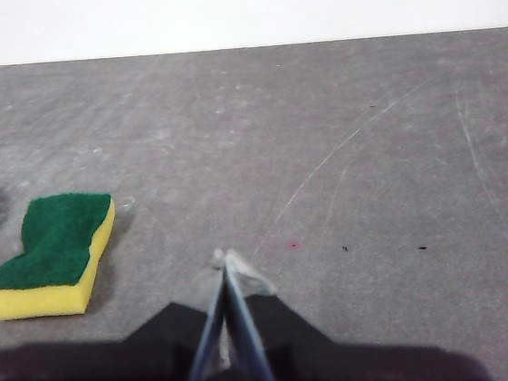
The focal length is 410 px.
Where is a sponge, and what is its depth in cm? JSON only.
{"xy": [46, 281], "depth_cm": 26.2}
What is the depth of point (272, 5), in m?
0.718
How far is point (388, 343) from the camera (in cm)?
23.5
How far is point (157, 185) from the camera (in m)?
0.399
